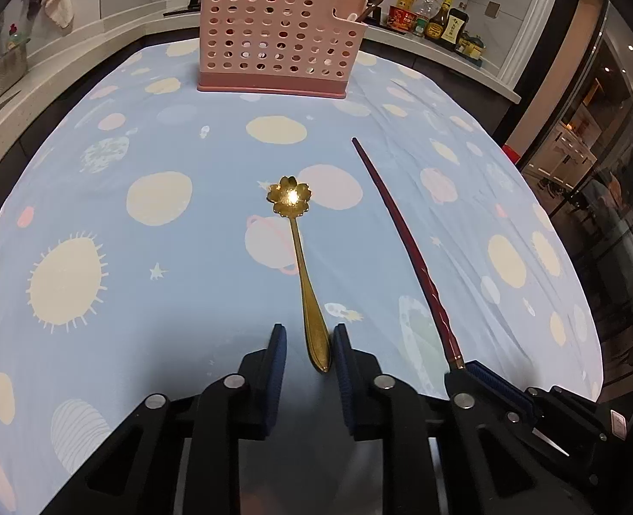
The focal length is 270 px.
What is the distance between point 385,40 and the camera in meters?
0.550

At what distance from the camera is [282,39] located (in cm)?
20.9

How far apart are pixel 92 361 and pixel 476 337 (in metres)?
0.228

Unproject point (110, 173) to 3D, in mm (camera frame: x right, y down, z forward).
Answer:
(-160, -67, 153)

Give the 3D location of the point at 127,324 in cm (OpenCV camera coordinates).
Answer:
(-9.7, 3.4, 10.8)

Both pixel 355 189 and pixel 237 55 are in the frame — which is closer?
pixel 355 189

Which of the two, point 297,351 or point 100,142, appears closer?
point 297,351

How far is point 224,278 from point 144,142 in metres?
0.155

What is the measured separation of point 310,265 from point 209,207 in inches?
2.92

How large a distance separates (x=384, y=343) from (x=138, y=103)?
1.091 ft

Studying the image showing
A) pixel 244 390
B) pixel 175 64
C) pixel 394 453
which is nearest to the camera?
pixel 394 453

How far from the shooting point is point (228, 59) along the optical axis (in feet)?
0.721

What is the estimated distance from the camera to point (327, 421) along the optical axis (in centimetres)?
10.7

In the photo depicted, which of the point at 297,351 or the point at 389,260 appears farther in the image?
the point at 389,260

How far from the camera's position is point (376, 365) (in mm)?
91

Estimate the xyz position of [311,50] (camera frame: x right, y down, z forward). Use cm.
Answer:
(-0.4, -22.8, 22.6)

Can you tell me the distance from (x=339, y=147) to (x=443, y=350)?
18.1cm

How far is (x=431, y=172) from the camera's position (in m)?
0.233

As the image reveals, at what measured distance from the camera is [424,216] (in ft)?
0.640

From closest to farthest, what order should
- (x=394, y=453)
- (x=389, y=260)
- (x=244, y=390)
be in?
(x=394, y=453)
(x=244, y=390)
(x=389, y=260)

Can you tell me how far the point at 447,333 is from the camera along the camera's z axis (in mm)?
144

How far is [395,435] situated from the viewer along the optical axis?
55mm

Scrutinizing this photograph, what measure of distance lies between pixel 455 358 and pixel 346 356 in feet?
0.282
